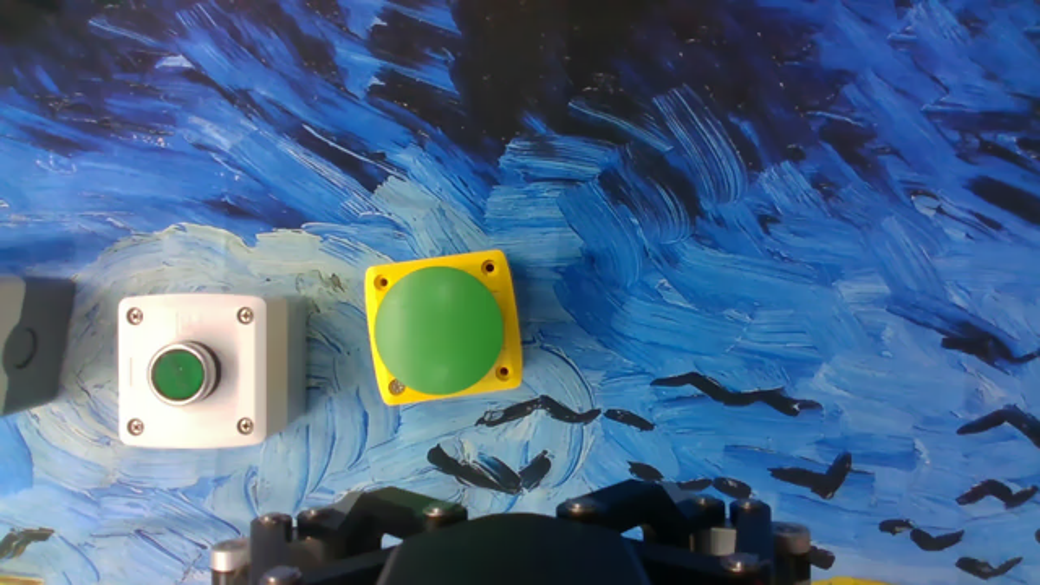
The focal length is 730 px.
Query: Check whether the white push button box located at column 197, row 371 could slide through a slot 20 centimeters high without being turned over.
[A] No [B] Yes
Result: B
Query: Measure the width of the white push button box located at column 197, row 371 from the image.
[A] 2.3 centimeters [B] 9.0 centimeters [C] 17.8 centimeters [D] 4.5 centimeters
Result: B
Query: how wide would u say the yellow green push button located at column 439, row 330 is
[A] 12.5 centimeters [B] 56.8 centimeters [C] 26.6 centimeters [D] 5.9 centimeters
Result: D
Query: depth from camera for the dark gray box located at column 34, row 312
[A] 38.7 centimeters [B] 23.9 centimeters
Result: A
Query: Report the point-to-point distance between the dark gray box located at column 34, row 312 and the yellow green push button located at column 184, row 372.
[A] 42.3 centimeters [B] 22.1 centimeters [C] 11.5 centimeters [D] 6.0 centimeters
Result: C
